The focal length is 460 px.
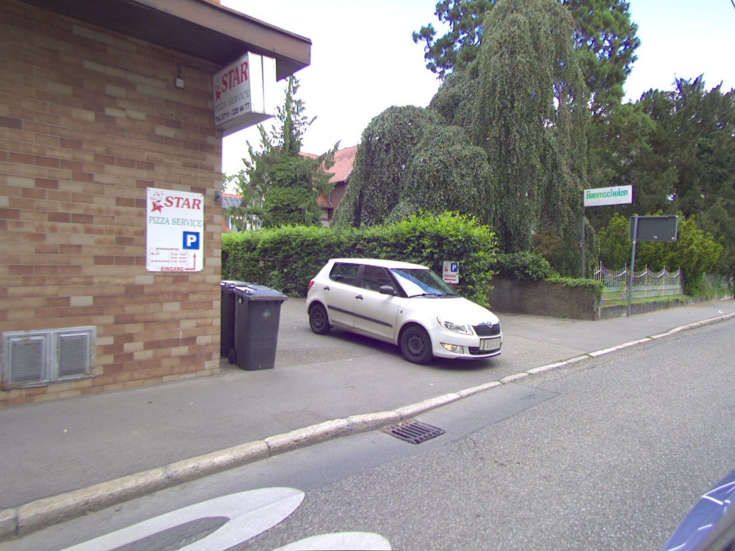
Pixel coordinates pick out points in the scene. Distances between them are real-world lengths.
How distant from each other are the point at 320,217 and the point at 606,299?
26.3 meters

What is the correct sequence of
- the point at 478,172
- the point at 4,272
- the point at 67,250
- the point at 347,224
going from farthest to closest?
the point at 347,224
the point at 478,172
the point at 67,250
the point at 4,272

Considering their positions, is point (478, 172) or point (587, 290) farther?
point (587, 290)

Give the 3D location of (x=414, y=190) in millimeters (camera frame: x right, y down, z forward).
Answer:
(1284, -2260, 12679)

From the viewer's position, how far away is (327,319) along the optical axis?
28.4 feet

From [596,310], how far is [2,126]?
14141mm

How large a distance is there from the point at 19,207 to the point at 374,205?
10.3m

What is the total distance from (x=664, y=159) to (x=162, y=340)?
3058 cm

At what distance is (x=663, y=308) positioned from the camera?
17.7 meters

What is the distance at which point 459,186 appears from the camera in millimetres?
12238

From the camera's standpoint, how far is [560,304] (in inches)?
562

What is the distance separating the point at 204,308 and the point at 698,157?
29717 mm

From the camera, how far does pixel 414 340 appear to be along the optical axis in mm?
7090

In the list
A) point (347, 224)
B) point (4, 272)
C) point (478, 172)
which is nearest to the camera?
point (4, 272)

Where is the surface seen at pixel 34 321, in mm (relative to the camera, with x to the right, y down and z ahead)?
(-3216, 426, 4294)

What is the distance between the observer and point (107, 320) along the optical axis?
15.5 ft

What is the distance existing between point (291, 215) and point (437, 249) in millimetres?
22555

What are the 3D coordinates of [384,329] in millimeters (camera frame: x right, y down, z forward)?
(279, 850, 7524)

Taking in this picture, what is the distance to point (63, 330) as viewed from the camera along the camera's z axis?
4453 mm

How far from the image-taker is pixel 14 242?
13.7 ft

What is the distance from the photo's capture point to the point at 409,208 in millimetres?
12339

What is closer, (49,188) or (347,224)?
(49,188)

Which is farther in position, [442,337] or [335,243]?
[335,243]
